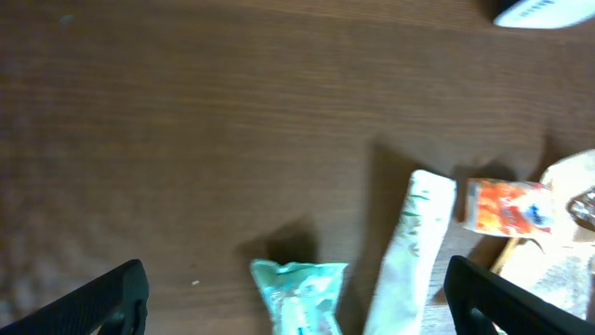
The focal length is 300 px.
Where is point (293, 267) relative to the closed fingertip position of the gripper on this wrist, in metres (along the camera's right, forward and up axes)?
(-0.004, 0.166, -0.052)

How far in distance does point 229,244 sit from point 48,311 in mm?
219

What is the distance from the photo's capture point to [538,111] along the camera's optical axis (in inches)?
12.56

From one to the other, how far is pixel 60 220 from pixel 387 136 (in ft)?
0.979

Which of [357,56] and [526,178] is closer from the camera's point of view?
[357,56]

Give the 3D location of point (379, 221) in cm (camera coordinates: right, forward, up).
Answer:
(8.1, 30.2, -5.4)

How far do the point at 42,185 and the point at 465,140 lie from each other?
0.389 m

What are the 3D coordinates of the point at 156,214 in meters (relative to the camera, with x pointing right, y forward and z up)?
(-0.125, 0.264, -0.041)

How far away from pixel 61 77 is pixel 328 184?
24.1 cm

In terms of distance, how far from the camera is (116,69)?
24.6cm

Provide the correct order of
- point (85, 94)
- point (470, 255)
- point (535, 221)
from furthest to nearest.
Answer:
point (470, 255)
point (535, 221)
point (85, 94)

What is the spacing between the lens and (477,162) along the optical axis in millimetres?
313

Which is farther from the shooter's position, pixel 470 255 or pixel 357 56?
pixel 470 255

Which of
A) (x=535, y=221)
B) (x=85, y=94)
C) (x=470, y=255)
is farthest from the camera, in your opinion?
(x=470, y=255)

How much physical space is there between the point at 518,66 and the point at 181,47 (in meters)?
0.330

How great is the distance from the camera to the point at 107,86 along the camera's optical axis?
0.246 m

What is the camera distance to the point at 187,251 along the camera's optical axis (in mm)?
273

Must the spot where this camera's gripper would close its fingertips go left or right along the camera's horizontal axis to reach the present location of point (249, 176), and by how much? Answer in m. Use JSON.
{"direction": "left", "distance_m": 0.043}

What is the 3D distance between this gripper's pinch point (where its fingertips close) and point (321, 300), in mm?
189

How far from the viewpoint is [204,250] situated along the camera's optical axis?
0.275m

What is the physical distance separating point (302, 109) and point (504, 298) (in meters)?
0.227

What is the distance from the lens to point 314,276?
0.258 metres

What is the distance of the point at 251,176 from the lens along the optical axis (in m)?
0.275

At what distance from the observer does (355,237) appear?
300 mm

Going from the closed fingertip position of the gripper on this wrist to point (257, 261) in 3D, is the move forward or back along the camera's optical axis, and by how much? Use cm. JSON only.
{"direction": "forward", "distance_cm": 17.1}

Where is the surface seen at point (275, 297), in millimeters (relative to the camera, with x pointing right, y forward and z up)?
(-19, 255, -109)

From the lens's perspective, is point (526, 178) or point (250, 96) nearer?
point (250, 96)
